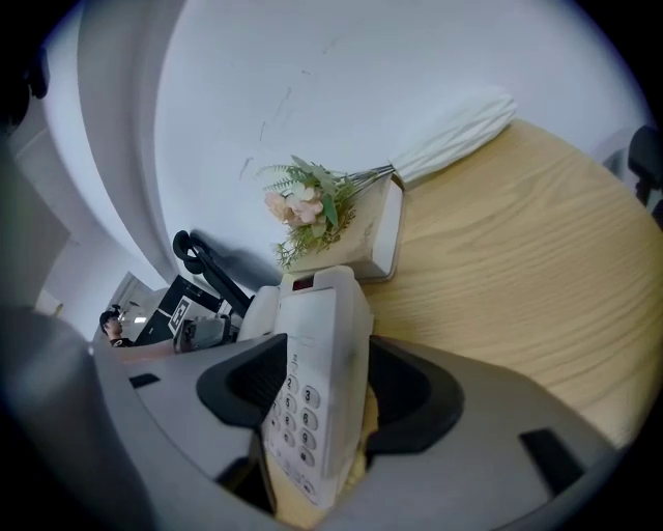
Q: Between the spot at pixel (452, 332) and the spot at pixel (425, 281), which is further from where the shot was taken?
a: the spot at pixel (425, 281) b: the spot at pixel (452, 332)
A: a: the spot at pixel (425, 281)
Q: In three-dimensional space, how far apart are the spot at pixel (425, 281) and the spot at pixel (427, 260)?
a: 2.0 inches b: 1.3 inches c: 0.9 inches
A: c: 0.9 inches
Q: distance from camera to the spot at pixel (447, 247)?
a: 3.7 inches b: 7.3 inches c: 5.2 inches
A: c: 5.2 inches
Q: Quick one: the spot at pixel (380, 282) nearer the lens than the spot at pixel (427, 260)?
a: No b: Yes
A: a: No
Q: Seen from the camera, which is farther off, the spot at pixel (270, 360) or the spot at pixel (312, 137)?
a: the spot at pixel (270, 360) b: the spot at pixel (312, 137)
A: b: the spot at pixel (312, 137)
